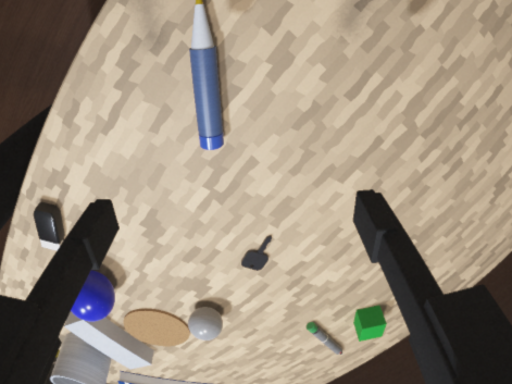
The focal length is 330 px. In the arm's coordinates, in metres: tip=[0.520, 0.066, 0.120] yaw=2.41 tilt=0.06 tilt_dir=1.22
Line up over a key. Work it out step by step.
Key: pixel (257, 257)
Spot straight below the gripper: (235, 105)
Error right in the picture ≈ 0.012 m
Error up in the picture ≈ -0.154 m
Picture right, in the arm's axes = (cos(yaw), sin(yaw)) = (cos(2.41), sin(2.41)) = (-0.744, 0.668)
Picture up, in the arm's axes = (-sin(yaw), cos(yaw)) = (-0.668, -0.744)
Move = error right × picture right + error up × picture up = 0.012 × (-0.744, 0.668) + (-0.154) × (-0.668, -0.744) = (0.094, 0.123) m
New position = tip + move = (0.520, 0.066) + (0.094, 0.123) = (0.614, 0.189) m
Length of the move = √(0.094² + 0.123²) = 0.155 m
Lined up to begin with (within 0.02 m)? 0.155 ≥ 0.02, so no
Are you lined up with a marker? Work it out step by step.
Marker: pixel (205, 81)
Spot straight below the gripper: (235, 105)
Error right in the picture ≈ -0.018 m
Error up in the picture ≈ 0.025 m
Picture right, in the arm's axes = (cos(yaw), sin(yaw)) = (cos(2.41), sin(2.41)) = (-0.744, 0.668)
Picture up, in the arm's axes = (-sin(yaw), cos(yaw)) = (-0.668, -0.744)
Move = error right × picture right + error up × picture up = -0.018 × (-0.744, 0.668) + 0.025 × (-0.668, -0.744) = (-0.003, -0.031) m
New position = tip + move = (0.520, 0.066) + (-0.003, -0.031) = (0.517, 0.035) m
Length of the move = √((-0.003)² + (-0.031)²) = 0.031 m
Lined up (within 0.02 m)? 0.031 ≥ 0.02, so no
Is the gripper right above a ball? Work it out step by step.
Ball: pixel (95, 298)
Spot straight below the gripper: (235, 105)
Error right in the picture ≈ -0.152 m
Error up in the picture ≈ -0.173 m
Picture right, in the arm's axes = (cos(yaw), sin(yaw)) = (cos(2.41), sin(2.41)) = (-0.744, 0.668)
Picture up, in the arm's axes = (-sin(yaw), cos(yaw)) = (-0.668, -0.744)
Move = error right × picture right + error up × picture up = -0.152 × (-0.744, 0.668) + (-0.173) × (-0.668, -0.744) = (0.229, 0.027) m
New position = tip + move = (0.520, 0.066) + (0.229, 0.027) = (0.749, 0.093) m
Length of the move = √(0.229² + 0.027²) = 0.231 m
Lined up (within 0.02 m)? 0.231 ≥ 0.02, so no
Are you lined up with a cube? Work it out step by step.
Cube: pixel (370, 323)
Spot straight below the gripper: (235, 105)
Error right in the picture ≈ 0.143 m
Error up in the picture ≈ -0.269 m
Picture right, in the arm's axes = (cos(yaw), sin(yaw)) = (cos(2.41), sin(2.41)) = (-0.744, 0.668)
Picture up, in the arm's axes = (-sin(yaw), cos(yaw)) = (-0.668, -0.744)
Move = error right × picture right + error up × picture up = 0.143 × (-0.744, 0.668) + (-0.269) × (-0.668, -0.744) = (0.073, 0.296) m
New position = tip + move = (0.520, 0.066) + (0.073, 0.296) = (0.593, 0.362) m
Length of the move = √(0.073² + 0.296²) = 0.305 m
Lined up (within 0.02 m)? 0.305 ≥ 0.02, so no
